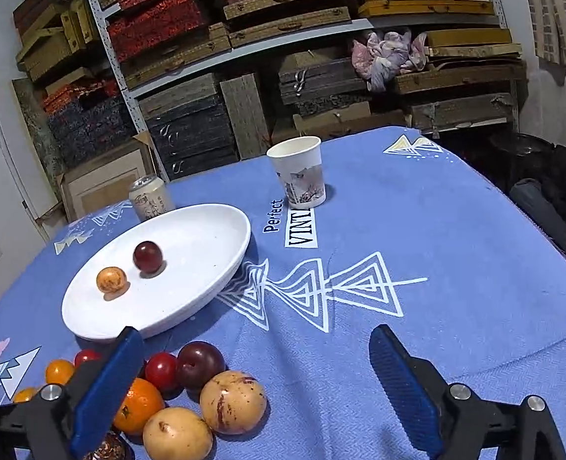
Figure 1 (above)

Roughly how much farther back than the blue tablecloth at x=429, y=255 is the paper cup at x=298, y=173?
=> 0.11 metres
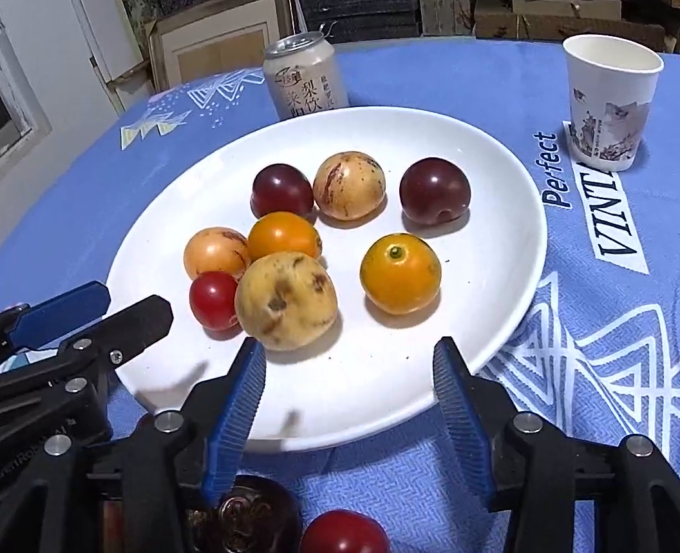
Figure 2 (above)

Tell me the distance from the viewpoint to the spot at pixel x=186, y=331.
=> 0.21 metres
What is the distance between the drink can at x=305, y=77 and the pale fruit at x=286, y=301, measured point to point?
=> 0.21 metres
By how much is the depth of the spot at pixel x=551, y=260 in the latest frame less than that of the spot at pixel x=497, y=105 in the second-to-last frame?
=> 0.91 metres
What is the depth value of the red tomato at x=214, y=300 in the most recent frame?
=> 0.19 metres
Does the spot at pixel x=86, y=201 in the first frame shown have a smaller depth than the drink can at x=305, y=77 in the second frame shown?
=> no
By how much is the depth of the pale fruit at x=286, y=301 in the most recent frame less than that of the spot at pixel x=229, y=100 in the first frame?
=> 1.14 metres
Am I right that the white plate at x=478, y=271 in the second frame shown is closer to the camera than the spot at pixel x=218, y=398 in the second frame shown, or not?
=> no
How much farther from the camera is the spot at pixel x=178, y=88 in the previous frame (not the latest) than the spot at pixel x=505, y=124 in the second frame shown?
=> 0.98 metres
